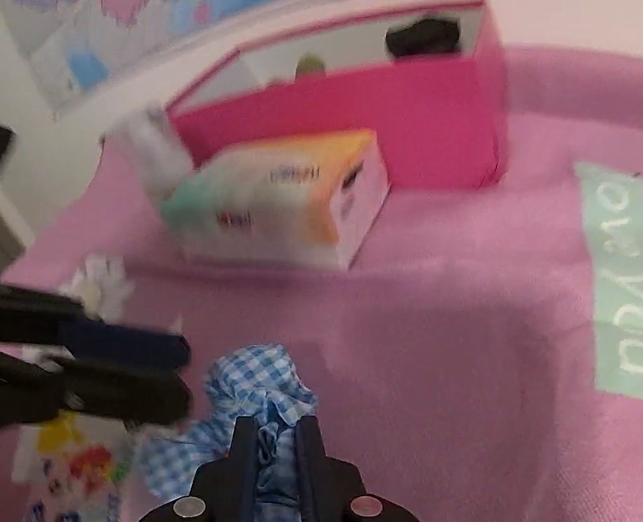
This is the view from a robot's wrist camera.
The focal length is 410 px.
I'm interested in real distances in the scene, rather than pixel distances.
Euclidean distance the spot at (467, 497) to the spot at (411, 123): 20.6 cm
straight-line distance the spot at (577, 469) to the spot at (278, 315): 16.6 cm
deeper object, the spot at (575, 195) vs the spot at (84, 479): The spot at (575, 195)
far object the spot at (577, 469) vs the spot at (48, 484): The spot at (48, 484)
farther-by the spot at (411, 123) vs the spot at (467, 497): 12.1 cm
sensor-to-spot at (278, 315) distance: 22.1 cm
